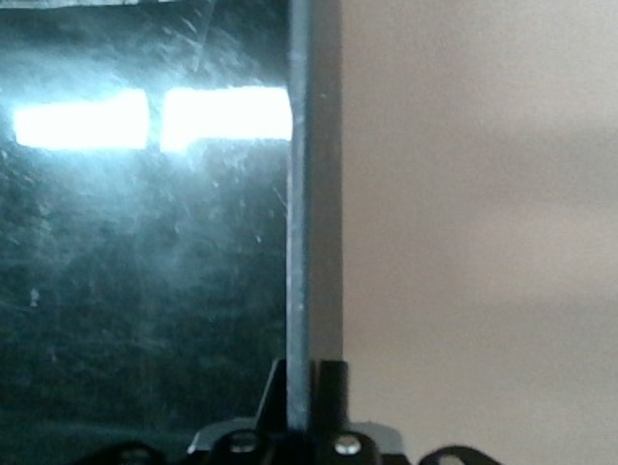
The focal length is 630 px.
how far away is point column 482, row 200 from the camera in this shot
A rough figure will do. 23 centimetres
From the camera, how far is point column 589, row 370? A rough figure will do. 24 centimetres
Report the point-to-point distance between point column 589, row 370 and point column 482, row 200. A rough figure will do. 8 centimetres
What is the Euclidean distance between point column 298, row 452 and point column 345, row 431? A rough figure will do. 1 centimetre
Does the gap between the lens and point column 345, row 431 exceed 18 centimetres? no
How far is point column 120, row 162 from me, looking through this camera? A rough figure will do. 24 centimetres
